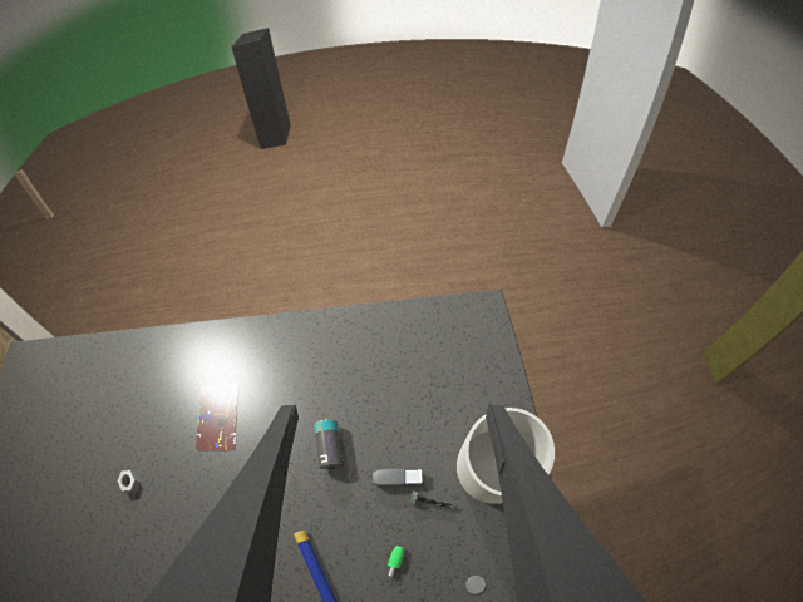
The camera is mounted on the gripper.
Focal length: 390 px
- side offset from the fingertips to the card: left: 21.7 cm
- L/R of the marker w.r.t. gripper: left
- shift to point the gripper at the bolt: right: 3.2 cm; down: 25.8 cm
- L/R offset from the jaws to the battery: left: 7.0 cm
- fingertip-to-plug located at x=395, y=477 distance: 27.4 cm
